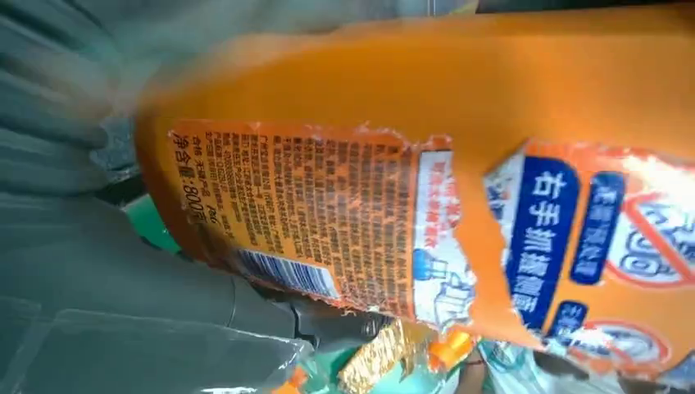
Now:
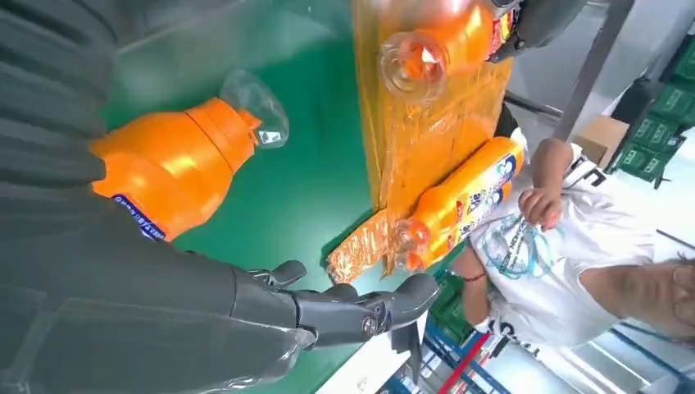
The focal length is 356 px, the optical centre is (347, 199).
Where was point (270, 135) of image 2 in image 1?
hidden
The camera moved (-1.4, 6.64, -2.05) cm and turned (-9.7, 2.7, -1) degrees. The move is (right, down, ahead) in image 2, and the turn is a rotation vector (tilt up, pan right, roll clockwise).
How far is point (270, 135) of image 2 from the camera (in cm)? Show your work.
In image 1: hidden, so can't triangulate
Estimated depth ≈ 25.2 cm
